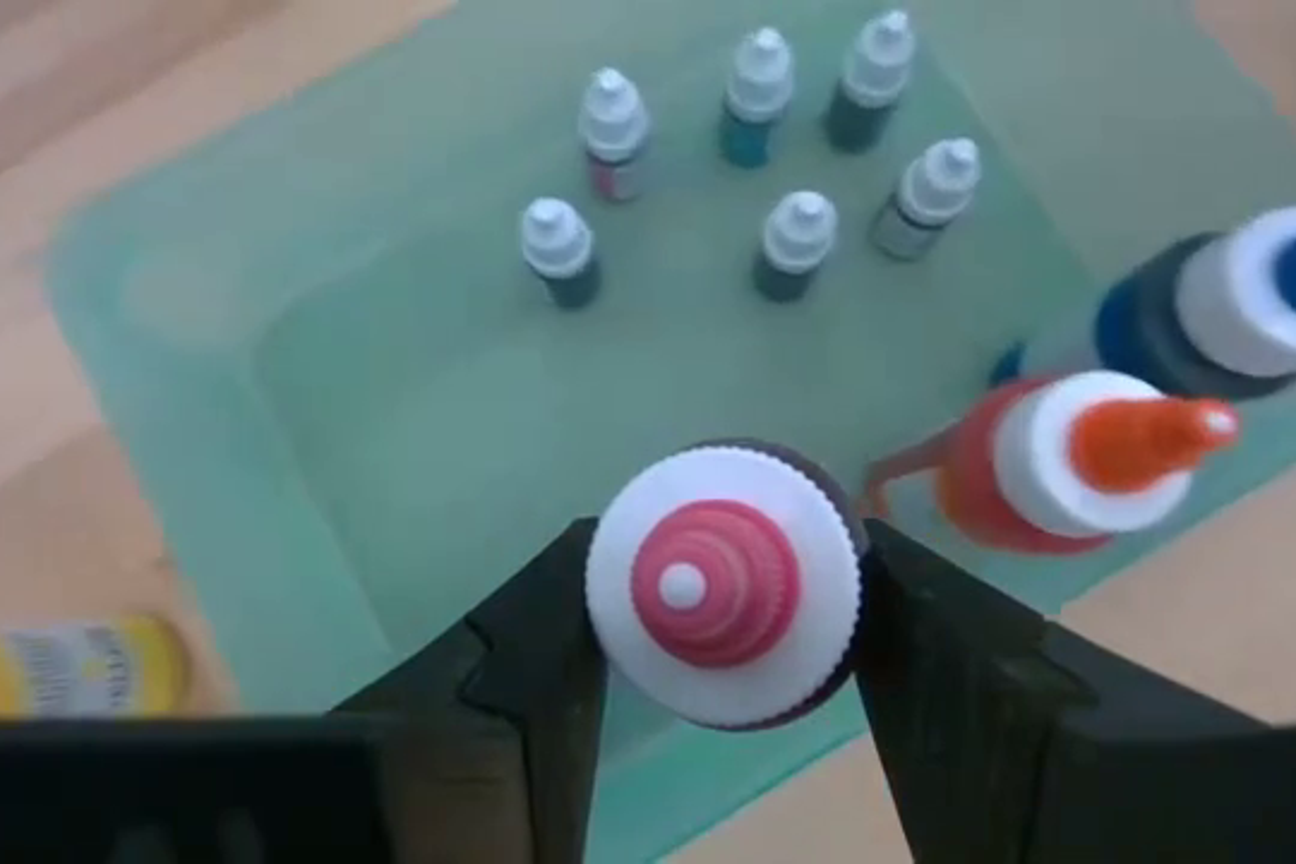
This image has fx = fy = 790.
width of the bottle at (934, 193), in millimetres?

19 mm

Camera distance of the bottle at (934, 193), in millimetres?

206 mm

